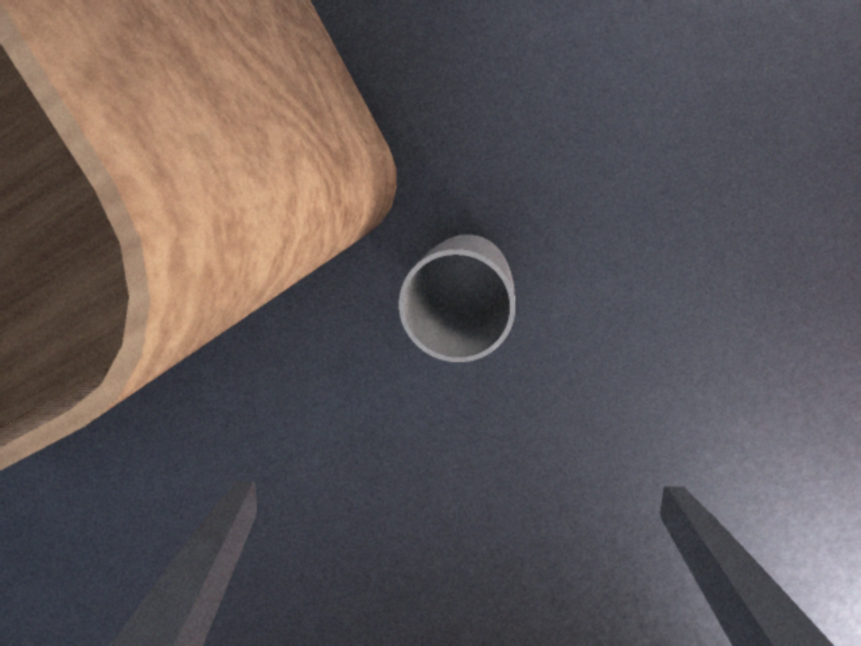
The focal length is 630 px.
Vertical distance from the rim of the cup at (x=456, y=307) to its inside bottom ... 5.6 cm
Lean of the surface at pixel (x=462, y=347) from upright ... 1 degree
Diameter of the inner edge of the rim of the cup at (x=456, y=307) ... 4.4 cm
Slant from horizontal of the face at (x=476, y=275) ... 0 degrees
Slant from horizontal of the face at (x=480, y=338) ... 88 degrees
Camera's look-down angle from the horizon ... 72 degrees
